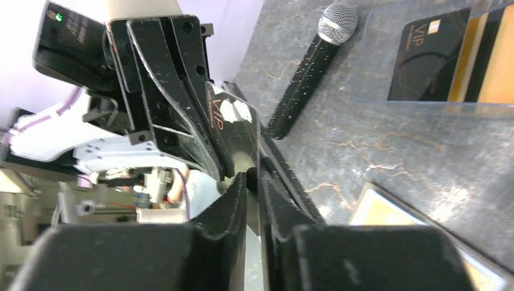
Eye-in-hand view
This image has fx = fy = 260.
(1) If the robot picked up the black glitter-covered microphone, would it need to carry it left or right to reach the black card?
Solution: Right.
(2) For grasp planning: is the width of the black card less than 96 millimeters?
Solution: Yes.
